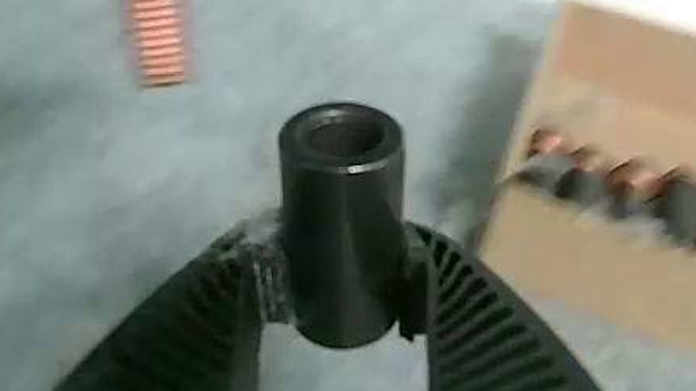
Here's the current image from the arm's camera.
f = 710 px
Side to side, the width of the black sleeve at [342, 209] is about 2.0cm.
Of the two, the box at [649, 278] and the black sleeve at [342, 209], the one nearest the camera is the black sleeve.
